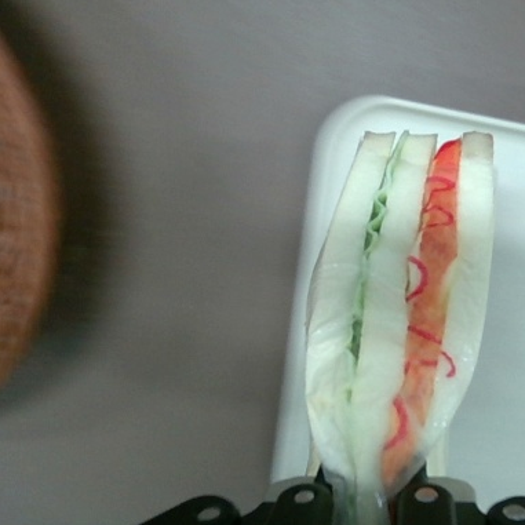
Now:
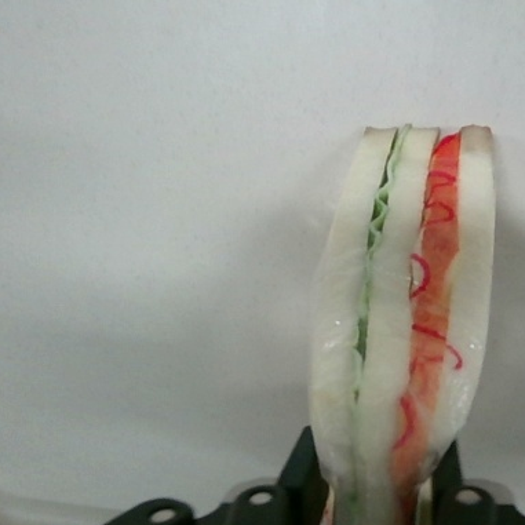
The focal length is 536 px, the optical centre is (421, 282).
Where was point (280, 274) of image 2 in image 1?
out of view
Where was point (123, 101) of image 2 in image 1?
hidden
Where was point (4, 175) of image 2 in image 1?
hidden
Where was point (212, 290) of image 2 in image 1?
[485, 356]
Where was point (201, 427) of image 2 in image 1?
[461, 447]
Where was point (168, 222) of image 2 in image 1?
hidden
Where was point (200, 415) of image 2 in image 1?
[462, 439]
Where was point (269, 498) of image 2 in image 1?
on the gripper
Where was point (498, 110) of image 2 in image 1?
out of view
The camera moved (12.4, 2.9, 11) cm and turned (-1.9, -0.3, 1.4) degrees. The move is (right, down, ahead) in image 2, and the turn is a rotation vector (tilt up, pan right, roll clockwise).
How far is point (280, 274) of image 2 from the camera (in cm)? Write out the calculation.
Same point in image 1: out of view, so can't triangulate
Depth by eye ≈ 21.1 cm
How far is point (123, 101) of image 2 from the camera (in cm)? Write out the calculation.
Same point in image 1: hidden, so can't triangulate
Depth by eye ≈ 19.2 cm
